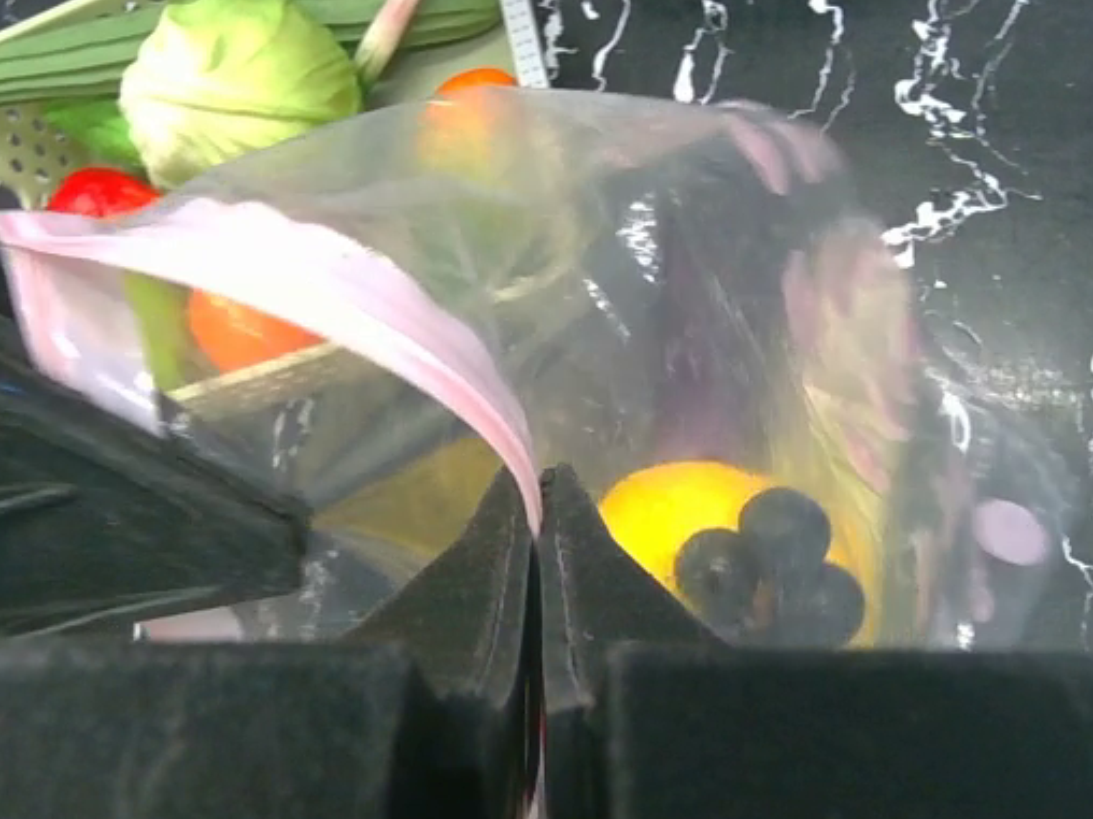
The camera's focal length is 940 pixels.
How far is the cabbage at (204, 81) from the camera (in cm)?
38.7
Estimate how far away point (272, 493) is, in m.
0.150
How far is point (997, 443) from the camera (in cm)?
37.6
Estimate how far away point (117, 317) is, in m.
0.143
